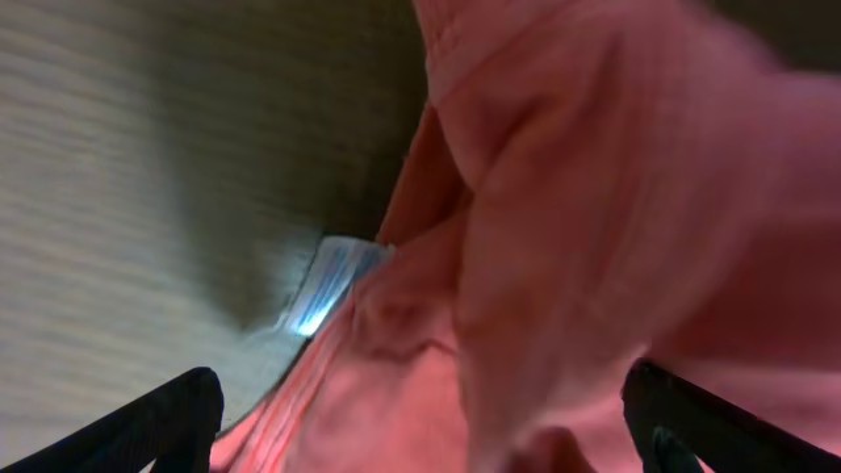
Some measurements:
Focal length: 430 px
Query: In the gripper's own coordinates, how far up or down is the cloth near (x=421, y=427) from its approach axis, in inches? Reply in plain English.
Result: The up/down offset of the cloth near (x=421, y=427) from the tool axis, in gripper coordinates, is 0.8in down.
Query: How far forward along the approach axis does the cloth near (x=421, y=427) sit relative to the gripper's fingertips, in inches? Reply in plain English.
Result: Ignoring sideways offset, the cloth near (x=421, y=427) is ahead of the fingertips along the gripper's axis by 0.3in.
